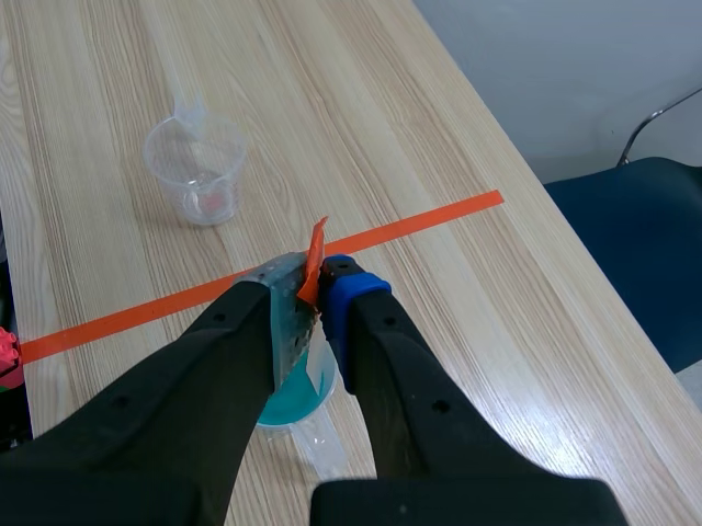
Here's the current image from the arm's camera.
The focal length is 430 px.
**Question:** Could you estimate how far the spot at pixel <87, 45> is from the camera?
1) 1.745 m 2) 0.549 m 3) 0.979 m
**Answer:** 2)

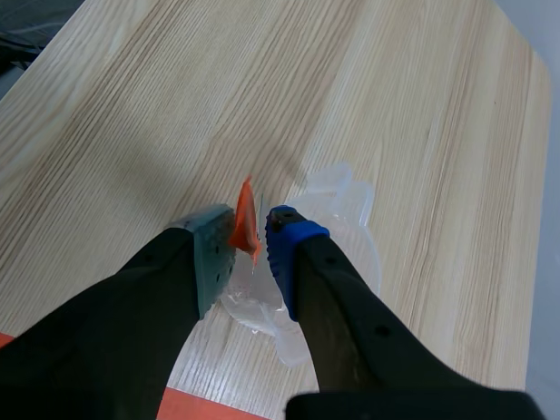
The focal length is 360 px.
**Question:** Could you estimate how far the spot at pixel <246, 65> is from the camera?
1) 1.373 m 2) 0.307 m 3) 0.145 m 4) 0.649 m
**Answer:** 2)

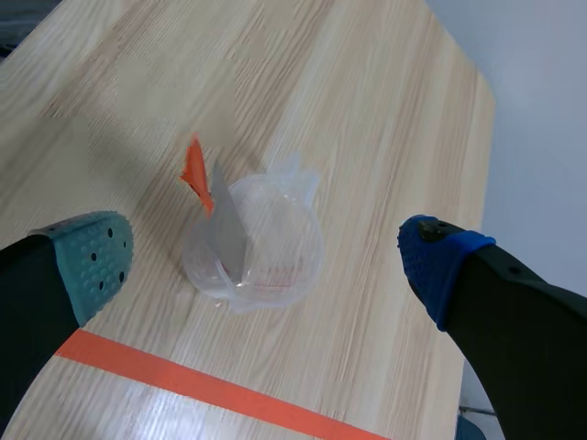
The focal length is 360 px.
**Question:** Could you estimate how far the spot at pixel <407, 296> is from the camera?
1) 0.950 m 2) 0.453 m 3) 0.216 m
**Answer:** 2)

